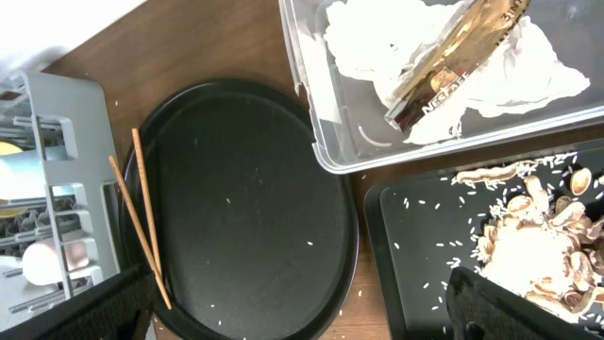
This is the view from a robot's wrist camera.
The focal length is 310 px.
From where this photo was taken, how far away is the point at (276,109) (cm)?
~36.8 cm
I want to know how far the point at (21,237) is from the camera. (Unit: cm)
~44.2 cm
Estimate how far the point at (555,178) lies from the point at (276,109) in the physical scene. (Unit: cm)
~28.3 cm
